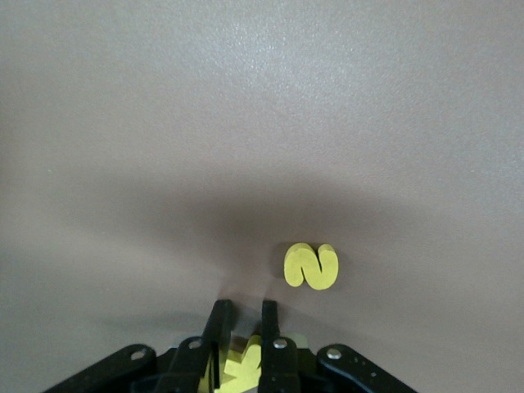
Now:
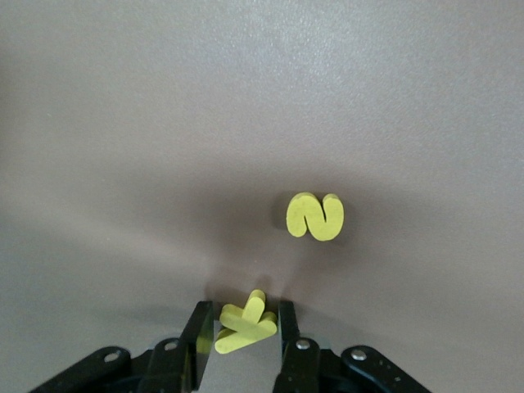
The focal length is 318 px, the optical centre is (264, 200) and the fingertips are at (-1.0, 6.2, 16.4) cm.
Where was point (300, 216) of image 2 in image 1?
[297, 267]
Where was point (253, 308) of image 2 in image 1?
[252, 354]
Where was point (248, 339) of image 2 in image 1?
[247, 384]
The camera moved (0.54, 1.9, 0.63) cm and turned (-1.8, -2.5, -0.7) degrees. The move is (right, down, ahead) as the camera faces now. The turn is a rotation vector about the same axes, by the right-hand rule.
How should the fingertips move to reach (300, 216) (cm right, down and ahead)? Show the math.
Same point in image 1: (297, 267)
Lens distortion: small
With the camera's turn undone = (297, 267) rotated by (1.8, 2.5, 0.7) degrees = (310, 257)
Disparity in y = 257 − 216 = 41 px
Pixels from centre = 257 − 200 = 57 px
Depth = (focal length × move down − pixels from centre × move ahead) / disparity = (318 × 1.9 − 57 × 0.63) / 41 = (604.2 − 35.91) / 41 = 568.29 / 41 = 13.9 cm
Right of the camera = (x − centre x) × depth / focal length = (300 − 264) × 13.9 / 318 = 1.6 cm
Down from the camera = (y − centre y) × depth / focal length = (216 − 200) × 13.9 / 318 = 0.7 cm
From the fingertips = (right, down, depth) − fingertips = (1.6, 0.7, 13.9) − (-1.0, 6.2, 16.4) = (2.6, -5.5, -2.5) cm
Between the fingers? no
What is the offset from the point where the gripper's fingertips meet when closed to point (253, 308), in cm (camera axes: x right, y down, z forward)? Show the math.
Same point in image 1: (252, 354)
Lens distortion: small
With the camera's turn undone = (252, 354) rotated by (1.8, 2.5, 0.7) degrees = (264, 342)
Disparity in y = 342 − 308 = 34 px
Pixels from centre = 342 − 200 = 142 px
Depth = (focal length × move down − pixels from centre × move ahead) / disparity = (318 × 1.9 − 142 × 0.63) / 34 = (604.2 − 89.46) / 34 = 514.74 / 34 = 15.1 cm
Right of the camera = (x − centre x) × depth / focal length = (253 − 264) × 15.1 / 318 = -0.5 cm
Down from the camera = (y − centre y) × depth / focal length = (308 − 200) × 15.1 / 318 = 5.1 cm
From the fingertips = (right, down, depth) − fingertips = (-0.5, 5.1, 15.1) − (-1.0, 6.2, 16.4) = (0.5, -1.1, -1.3) cm
Between the fingers? maybe
